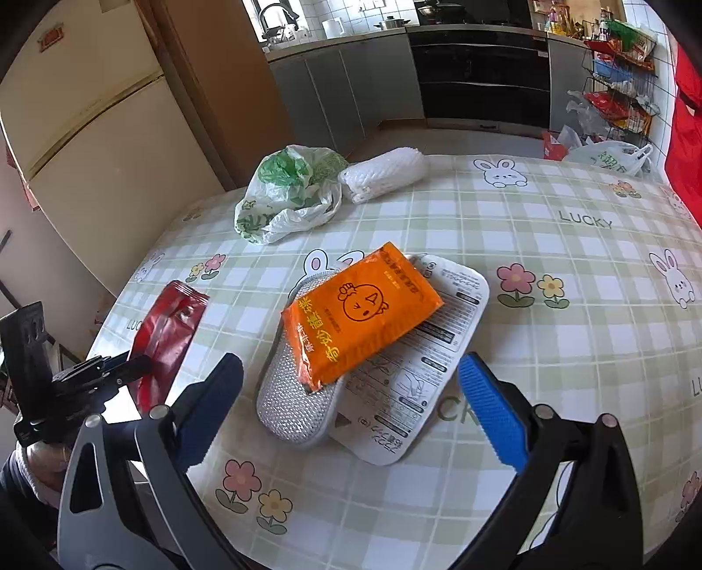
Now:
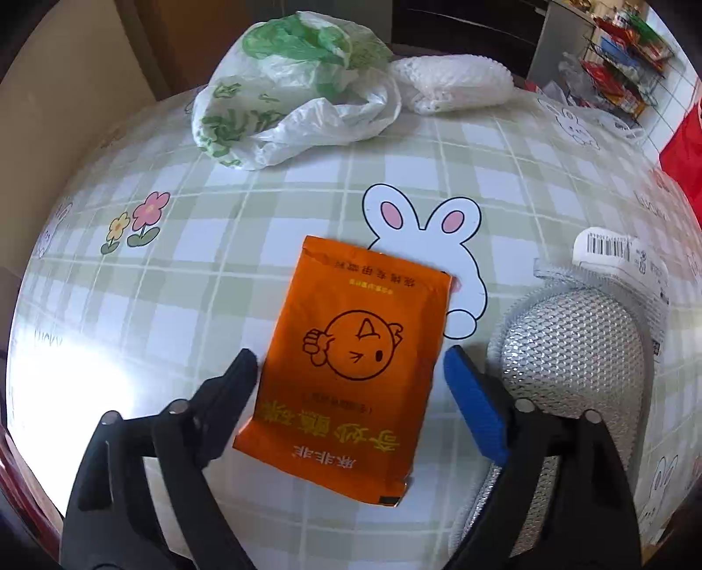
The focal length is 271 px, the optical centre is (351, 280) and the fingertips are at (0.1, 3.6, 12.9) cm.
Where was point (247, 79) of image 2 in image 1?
[258, 197]
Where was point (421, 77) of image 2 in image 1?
[349, 181]
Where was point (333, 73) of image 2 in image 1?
[297, 191]
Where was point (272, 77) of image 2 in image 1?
[270, 196]
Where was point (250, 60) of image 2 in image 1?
[262, 184]
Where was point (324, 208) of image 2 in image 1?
[288, 262]
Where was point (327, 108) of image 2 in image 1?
[291, 213]
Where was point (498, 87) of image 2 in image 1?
[403, 172]
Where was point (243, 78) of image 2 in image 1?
[256, 197]
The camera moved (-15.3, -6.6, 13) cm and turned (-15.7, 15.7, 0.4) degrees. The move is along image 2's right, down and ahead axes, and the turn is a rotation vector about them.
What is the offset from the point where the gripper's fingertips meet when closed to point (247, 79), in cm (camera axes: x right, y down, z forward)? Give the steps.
In image 1: (258, 197)
Lens distortion: too large to triangulate
Depth by eye ~ 14.5 cm
Right of the camera ~ -7.5 cm
Down from the camera ~ -14.6 cm
From the fingertips = (right, down, depth) - fingertips = (-7.5, -14.6, 14.5) - (0.1, 3.6, 12.9) = (-7.6, -18.2, 1.6) cm
Between the fingers? no
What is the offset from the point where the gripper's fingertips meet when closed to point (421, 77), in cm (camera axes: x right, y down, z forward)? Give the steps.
In image 1: (349, 181)
Lens distortion: too large to triangulate
Depth by eye ~ 17.2 cm
Right of the camera ~ 5.8 cm
Down from the camera ~ -16.9 cm
From the fingertips = (right, down, depth) - fingertips = (5.8, -16.9, 17.2) - (0.1, 3.6, 12.9) = (5.7, -20.5, 4.3) cm
Between the fingers? no
